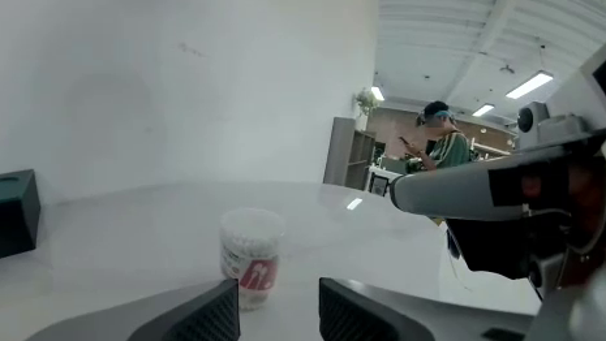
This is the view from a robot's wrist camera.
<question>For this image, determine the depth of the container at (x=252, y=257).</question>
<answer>roughly 13.7 cm</answer>
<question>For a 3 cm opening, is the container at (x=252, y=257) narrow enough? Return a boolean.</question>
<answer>false</answer>
